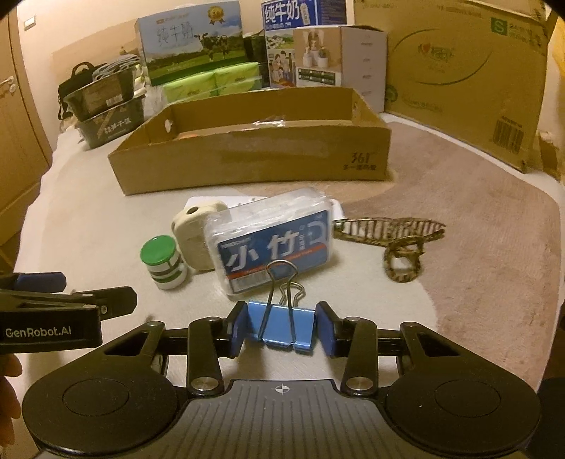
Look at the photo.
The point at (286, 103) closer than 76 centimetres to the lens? Yes
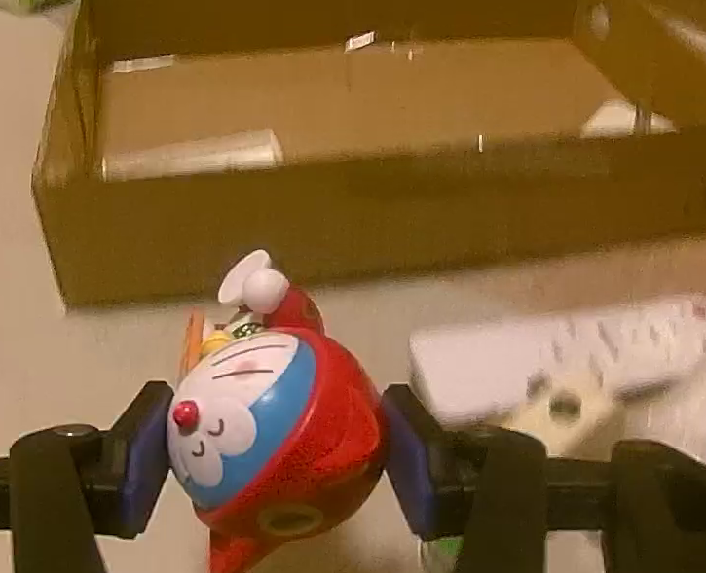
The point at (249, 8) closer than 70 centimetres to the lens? Yes
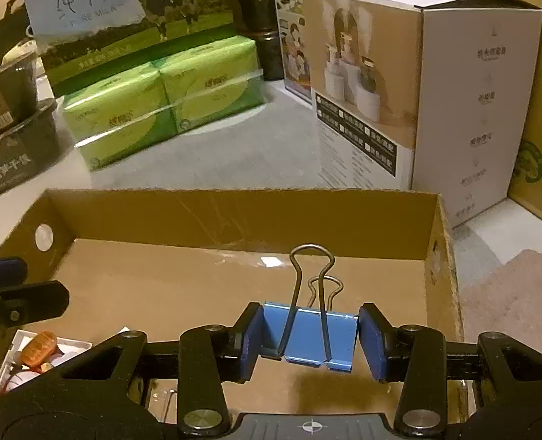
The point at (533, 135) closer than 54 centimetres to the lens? Yes
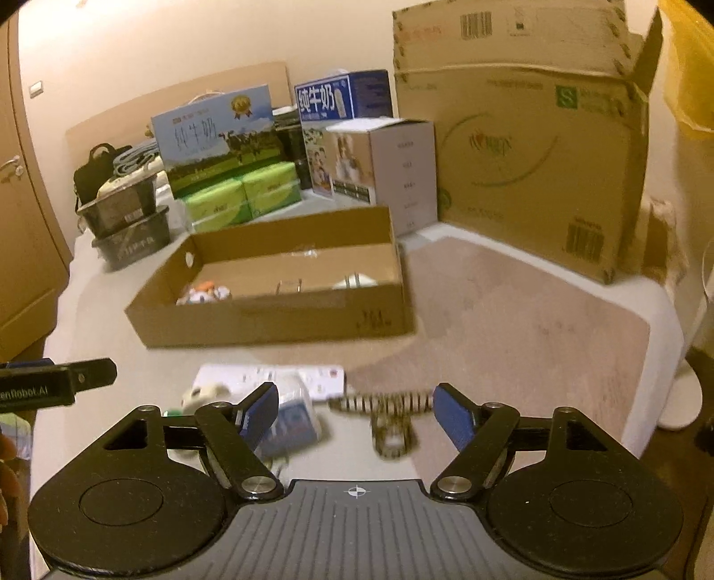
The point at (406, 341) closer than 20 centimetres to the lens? No
